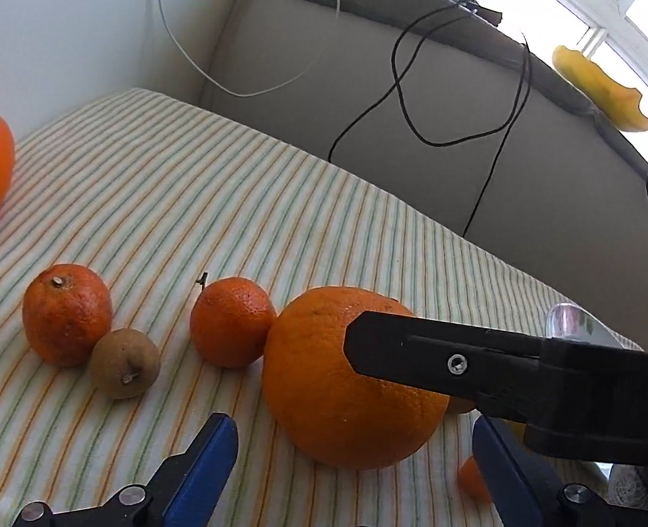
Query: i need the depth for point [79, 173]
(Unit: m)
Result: It's 0.197m away.
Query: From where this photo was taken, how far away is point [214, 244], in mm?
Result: 200mm or so.
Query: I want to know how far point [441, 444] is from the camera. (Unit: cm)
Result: Close to 16.3cm.
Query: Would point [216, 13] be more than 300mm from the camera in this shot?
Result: yes
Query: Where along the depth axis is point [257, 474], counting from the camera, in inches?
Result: Estimated at 4.8in.
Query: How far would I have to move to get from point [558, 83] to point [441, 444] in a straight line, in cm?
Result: Straight line: 45.4cm.
